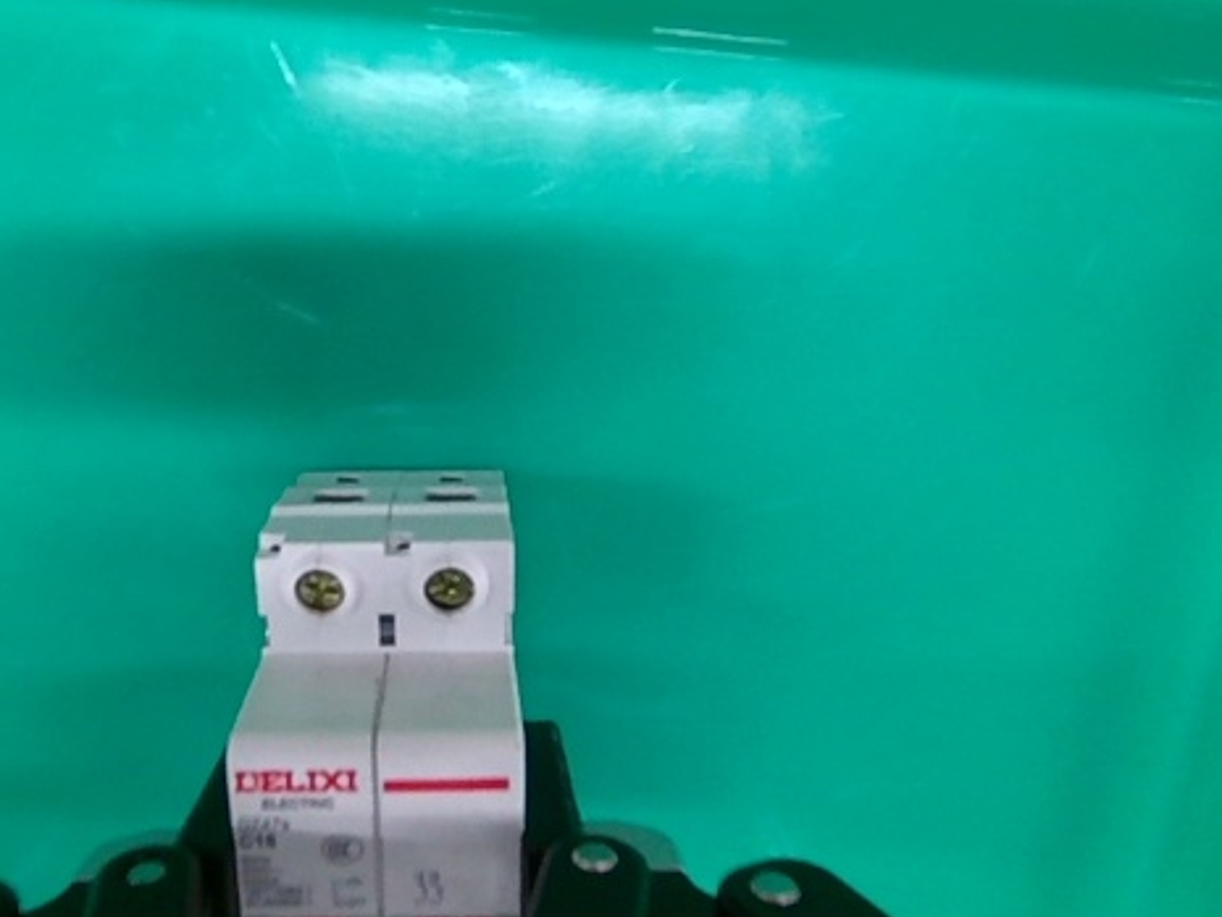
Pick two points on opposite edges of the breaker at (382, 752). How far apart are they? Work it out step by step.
Physical span ≈ 3.6 cm
Opposite edges: (227, 752), (524, 752)
Apparent span = 524 - 227 = 297 px
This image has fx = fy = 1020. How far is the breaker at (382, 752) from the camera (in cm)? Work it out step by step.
Depth = focal length × physical span / apparent span = 1020 × 3.6 / 297 = 12.4 cm
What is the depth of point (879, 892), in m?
0.200
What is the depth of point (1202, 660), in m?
0.184
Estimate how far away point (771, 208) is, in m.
0.169
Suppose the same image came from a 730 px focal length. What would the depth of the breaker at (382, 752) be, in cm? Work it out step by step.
Depth = focal length × physical span / apparent span = 730 × 3.6 / 297 = 8.8 cm
